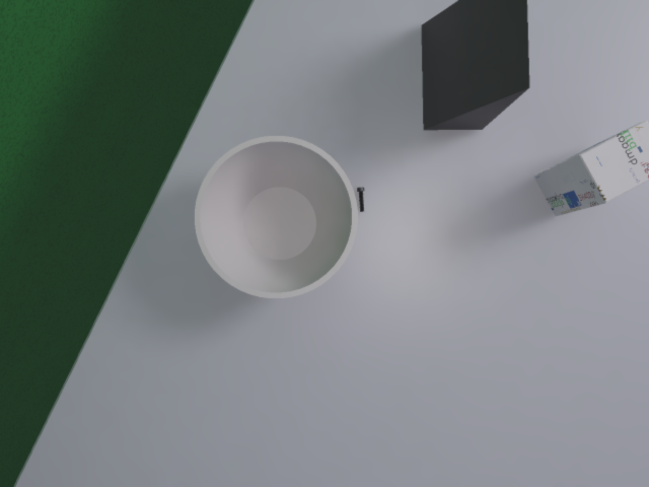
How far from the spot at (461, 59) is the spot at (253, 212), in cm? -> 20
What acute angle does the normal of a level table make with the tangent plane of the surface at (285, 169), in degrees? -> 30
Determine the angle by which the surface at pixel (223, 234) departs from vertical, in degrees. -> 28
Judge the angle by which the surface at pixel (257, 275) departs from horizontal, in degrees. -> 63
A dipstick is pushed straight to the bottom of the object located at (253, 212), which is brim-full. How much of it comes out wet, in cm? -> 6
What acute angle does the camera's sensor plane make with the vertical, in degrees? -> 86
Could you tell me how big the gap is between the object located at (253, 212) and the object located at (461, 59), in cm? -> 9
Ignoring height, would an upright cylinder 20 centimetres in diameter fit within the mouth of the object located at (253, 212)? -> No
